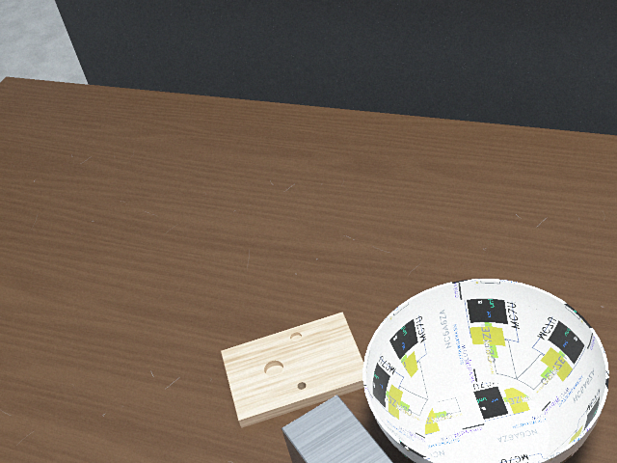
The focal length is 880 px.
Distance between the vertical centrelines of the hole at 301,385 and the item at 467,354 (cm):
14.9
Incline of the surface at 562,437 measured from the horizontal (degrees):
57
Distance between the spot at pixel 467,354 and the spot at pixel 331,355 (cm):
11.3
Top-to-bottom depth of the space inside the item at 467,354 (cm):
7.8
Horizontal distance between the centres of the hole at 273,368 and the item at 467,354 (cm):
17.9
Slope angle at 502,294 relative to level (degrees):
78
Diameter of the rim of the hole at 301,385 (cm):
0.7
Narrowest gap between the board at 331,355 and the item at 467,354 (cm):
4.4
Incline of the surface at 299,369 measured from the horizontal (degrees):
0
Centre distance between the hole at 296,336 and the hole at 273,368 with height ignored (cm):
3.6
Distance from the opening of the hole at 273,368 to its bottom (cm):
0.7
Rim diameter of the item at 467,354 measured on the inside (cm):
16.0
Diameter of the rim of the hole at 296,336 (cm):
1.0
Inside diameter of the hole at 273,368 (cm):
1.6
